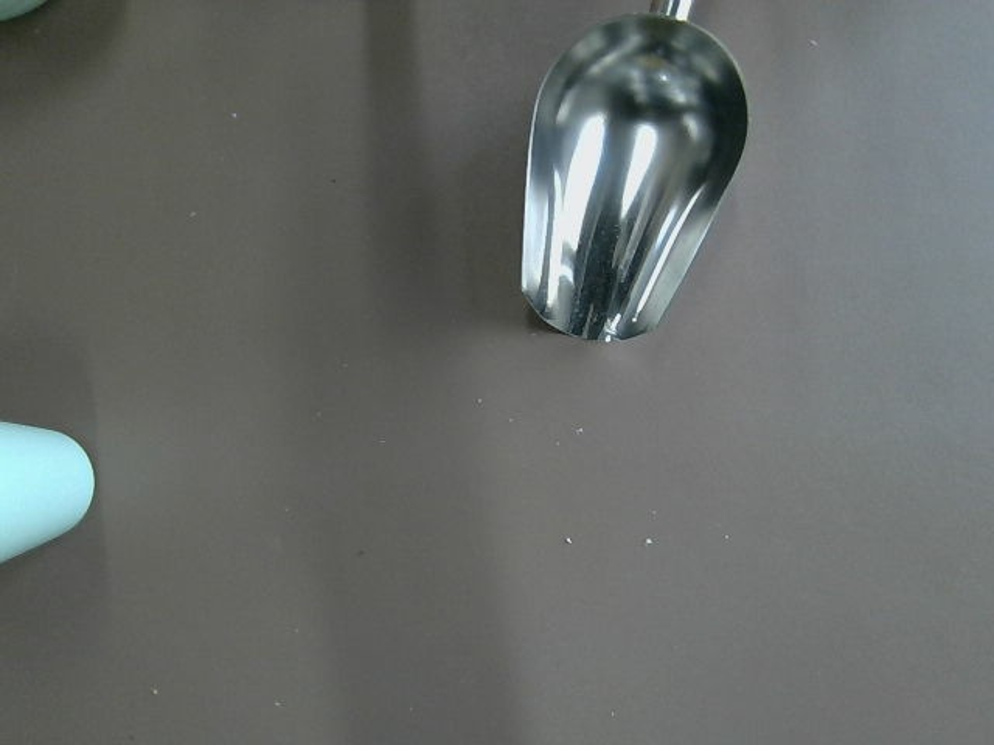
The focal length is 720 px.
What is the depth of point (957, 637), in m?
0.343
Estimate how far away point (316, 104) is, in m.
0.377
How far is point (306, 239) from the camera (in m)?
0.375
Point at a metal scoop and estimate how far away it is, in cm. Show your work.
Pixel: (640, 123)
Edge pixels: (530, 160), (730, 177)
Size in the image = sqrt((730 - 530)**2 + (177 - 160)**2) = 201 px
Actual size ~ 9.1 cm
Depth = focal length * actual size / size in the image = 720 * 9.1 / 201 = 32.6 cm
